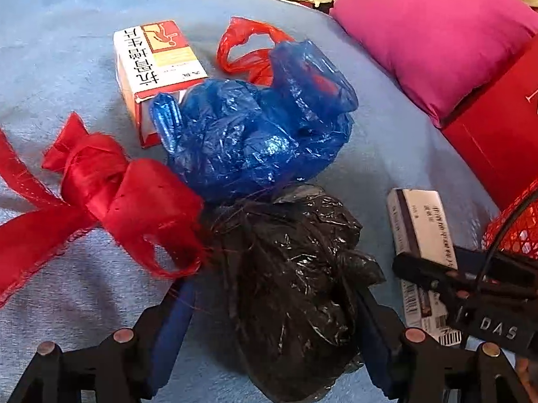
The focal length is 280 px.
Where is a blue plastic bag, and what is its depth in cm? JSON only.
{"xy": [258, 133], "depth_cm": 11.6}
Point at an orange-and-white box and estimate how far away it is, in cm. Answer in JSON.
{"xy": [158, 69], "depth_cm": 13.9}
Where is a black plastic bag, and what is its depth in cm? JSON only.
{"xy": [294, 297], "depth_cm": 9.9}
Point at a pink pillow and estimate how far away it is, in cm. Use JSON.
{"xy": [441, 23], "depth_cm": 30.3}
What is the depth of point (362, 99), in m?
0.295
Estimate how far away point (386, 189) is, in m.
0.221
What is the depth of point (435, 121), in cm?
37.0
